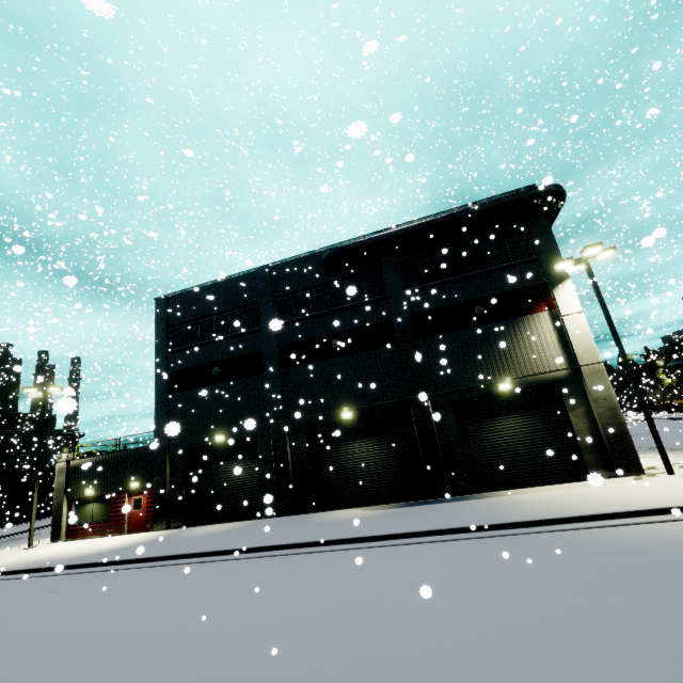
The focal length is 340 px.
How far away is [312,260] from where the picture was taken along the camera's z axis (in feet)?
70.6

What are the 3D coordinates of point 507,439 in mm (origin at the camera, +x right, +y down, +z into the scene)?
(8026, 4722, 16516)

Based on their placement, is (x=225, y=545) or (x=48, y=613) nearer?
(x=48, y=613)

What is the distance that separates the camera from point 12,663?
743 centimetres

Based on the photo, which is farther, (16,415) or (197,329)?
(16,415)

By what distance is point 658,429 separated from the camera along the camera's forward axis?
111 feet

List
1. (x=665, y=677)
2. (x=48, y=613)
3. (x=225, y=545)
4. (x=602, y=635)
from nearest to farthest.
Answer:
(x=665, y=677)
(x=602, y=635)
(x=48, y=613)
(x=225, y=545)

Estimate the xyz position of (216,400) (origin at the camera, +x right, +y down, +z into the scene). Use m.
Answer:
(-7.73, 3.65, 21.06)

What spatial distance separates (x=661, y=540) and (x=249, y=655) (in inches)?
384

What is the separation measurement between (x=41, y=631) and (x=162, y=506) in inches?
463

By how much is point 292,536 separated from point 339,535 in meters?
2.19

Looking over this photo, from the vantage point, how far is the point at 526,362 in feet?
55.0

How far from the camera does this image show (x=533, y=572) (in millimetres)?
7750

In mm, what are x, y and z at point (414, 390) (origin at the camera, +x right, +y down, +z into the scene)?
(3796, 2522, 17734)

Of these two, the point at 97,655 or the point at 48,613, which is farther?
the point at 48,613

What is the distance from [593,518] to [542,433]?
6.33m

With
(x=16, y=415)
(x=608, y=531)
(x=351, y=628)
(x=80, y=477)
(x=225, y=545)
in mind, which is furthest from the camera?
(x=16, y=415)

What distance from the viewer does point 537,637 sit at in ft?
17.9

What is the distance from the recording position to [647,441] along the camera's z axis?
2667 centimetres

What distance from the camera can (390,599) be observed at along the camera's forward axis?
757cm

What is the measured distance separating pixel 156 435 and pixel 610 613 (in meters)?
22.5

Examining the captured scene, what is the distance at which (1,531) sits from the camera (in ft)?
123

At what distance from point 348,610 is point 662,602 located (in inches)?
225
